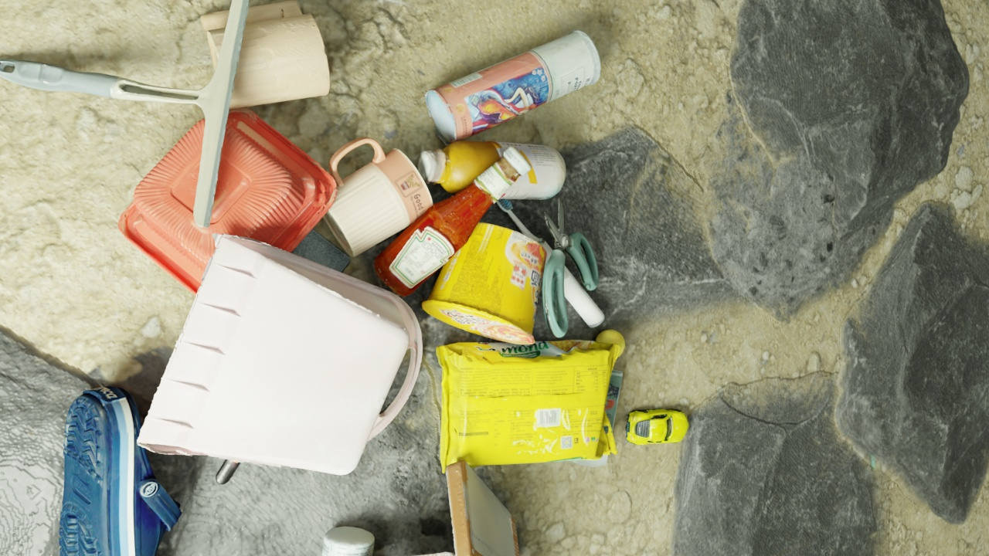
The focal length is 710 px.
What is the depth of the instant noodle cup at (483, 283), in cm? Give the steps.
Opposite edges: (421, 304), (535, 340)
Real size across the view ~ 14.0 cm
Size in pixels = sqrt((535 - 421)**2 + (340 - 304)**2) = 120 px
Depth = focal length * real size / size in pixels = 710 * 14.0 / 120 = 82.8 cm
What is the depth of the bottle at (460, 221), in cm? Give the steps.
Opposite edges: (386, 284), (522, 154)
Real size across the view ~ 20.9 cm
Size in pixels = sqrt((522 - 386)**2 + (284 - 154)**2) = 188 px
Depth = focal length * real size / size in pixels = 710 * 20.9 / 188 = 78.9 cm
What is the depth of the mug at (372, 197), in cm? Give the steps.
Opposite edges: (326, 223), (417, 168)
Real size across the view ~ 11.8 cm
Size in pixels = sqrt((417 - 326)**2 + (223 - 168)**2) = 106 px
Depth = focal length * real size / size in pixels = 710 * 11.8 / 106 = 79.0 cm
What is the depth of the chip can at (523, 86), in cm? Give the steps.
Opposite edges: (432, 120), (597, 53)
Real size across the view ~ 21.7 cm
Size in pixels = sqrt((597 - 432)**2 + (120 - 53)**2) = 178 px
Depth = focal length * real size / size in pixels = 710 * 21.7 / 178 = 86.6 cm
